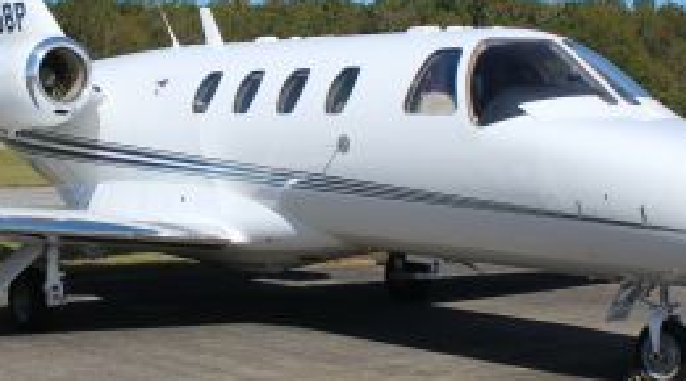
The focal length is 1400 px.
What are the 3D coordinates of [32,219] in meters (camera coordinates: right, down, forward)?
(-2.64, 0.25, 11.74)

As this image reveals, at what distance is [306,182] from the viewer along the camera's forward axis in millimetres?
11758

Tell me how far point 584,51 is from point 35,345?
4992mm

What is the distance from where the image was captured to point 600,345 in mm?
11589

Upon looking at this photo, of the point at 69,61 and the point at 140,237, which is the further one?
the point at 69,61

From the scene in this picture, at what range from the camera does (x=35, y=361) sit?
1060cm

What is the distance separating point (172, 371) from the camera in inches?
401

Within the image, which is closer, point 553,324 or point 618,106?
point 618,106

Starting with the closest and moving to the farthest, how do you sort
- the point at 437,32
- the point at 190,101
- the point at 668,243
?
1. the point at 668,243
2. the point at 437,32
3. the point at 190,101

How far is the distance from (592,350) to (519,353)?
590 mm

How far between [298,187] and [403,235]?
127 cm

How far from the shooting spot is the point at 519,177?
979 centimetres

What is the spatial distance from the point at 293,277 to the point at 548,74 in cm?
736

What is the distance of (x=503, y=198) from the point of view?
9930 millimetres

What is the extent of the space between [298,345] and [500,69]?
2897 mm

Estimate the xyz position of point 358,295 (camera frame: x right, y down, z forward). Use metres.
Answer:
(0.16, 1.13, 15.21)

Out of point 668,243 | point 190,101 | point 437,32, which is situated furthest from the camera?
point 190,101

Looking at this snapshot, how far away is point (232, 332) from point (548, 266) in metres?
3.42

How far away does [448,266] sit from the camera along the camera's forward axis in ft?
58.8

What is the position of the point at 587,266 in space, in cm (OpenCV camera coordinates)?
(161, 51, 964)

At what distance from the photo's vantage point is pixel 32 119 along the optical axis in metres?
14.5

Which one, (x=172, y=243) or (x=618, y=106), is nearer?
(x=618, y=106)

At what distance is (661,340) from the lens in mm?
9619
